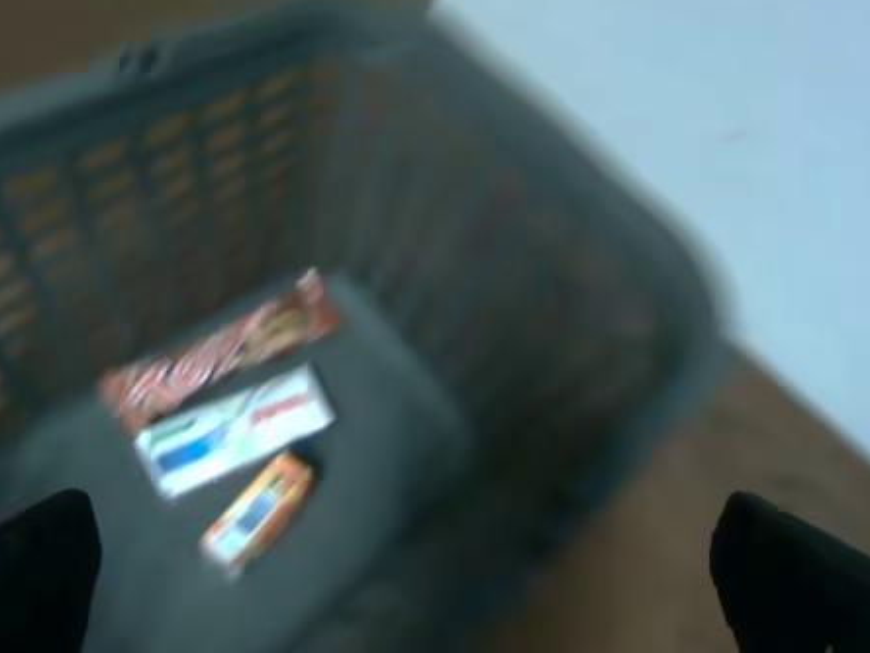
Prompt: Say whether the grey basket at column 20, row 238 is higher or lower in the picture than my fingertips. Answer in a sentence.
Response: The grey basket at column 20, row 238 is higher in the picture.

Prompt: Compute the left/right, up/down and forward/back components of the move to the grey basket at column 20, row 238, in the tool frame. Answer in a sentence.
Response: Shift 198 mm left, 42 mm down and 234 mm forward.

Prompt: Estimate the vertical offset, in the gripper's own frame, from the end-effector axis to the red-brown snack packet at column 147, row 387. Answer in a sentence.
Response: It's 184 mm down.

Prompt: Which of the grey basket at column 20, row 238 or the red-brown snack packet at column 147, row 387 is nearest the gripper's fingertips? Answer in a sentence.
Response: The grey basket is closer.

